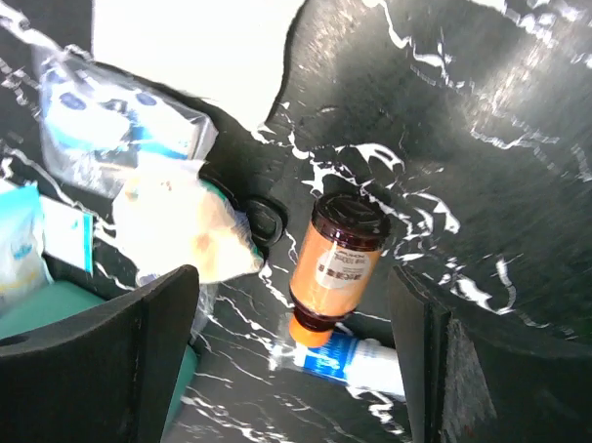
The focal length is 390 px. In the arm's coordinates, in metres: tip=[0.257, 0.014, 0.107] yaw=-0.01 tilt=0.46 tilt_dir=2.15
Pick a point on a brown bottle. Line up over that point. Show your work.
Brown bottle: at (348, 227)
Where the gripper would land: (326, 205)
Offset right in the image ≈ 0.014 m
Offset up in the image ≈ -0.007 m
Image right, in the arm's axes = (cos(yaw), sin(yaw)) = (cos(-0.01), sin(-0.01)) = (1.000, -0.010)
Image up, in the arm's axes = (-sin(yaw), cos(yaw)) = (0.010, 1.000)
Move = offset right × image right + offset up × image up = 0.014 × (1.000, -0.010) + (-0.007) × (0.010, 1.000) = (0.014, -0.007) m
Goal = tip + move = (0.257, 0.014) + (0.014, -0.007) = (0.271, 0.007) m
Length of the move = √(0.014² + (-0.007)²) = 0.016 m
Already lined up (within 0.02 m)? 0.016 < 0.02, so yes
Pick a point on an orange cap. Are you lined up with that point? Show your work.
Orange cap: at (314, 340)
Where the gripper would land: (326, 205)
Offset right in the image ≈ -0.004 m
Offset up in the image ≈ -0.094 m
Image right, in the arm's axes = (cos(yaw), sin(yaw)) = (cos(-0.01), sin(-0.01)) = (1.000, -0.010)
Image up, in the arm's axes = (-sin(yaw), cos(yaw)) = (0.010, 1.000)
Move = offset right × image right + offset up × image up = -0.004 × (1.000, -0.010) + (-0.094) × (0.010, 1.000) = (-0.005, -0.094) m
Goal = tip + move = (0.257, 0.014) + (-0.005, -0.094) = (0.252, -0.080) m
Length of the move = √((-0.005)² + (-0.094)²) = 0.094 m
Lined up (within 0.02 m)? 0.094 ≥ 0.02, so no
